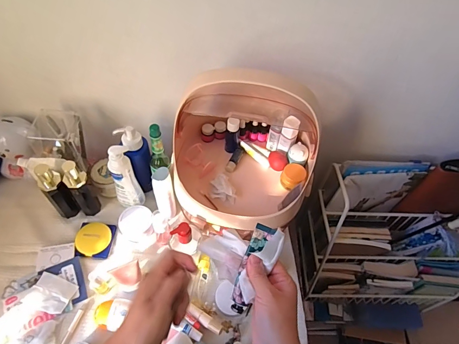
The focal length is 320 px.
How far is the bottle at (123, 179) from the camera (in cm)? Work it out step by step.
Opposite edges: (111, 145), (134, 205)
Actual size: about 14.4 cm
Size in the image = sqrt((134 - 111)^2 + (205 - 145)^2) = 64 px
Depth = focal length * actual size / size in the image = 320 * 14.4 / 64 = 72.0 cm
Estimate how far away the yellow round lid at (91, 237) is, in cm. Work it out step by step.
Opposite edges: (74, 239), (111, 239)
Actual size: about 8.6 cm
Size in the image = 111 - 74 = 37 px
Depth = focal length * actual size / size in the image = 320 * 8.6 / 37 = 74.4 cm
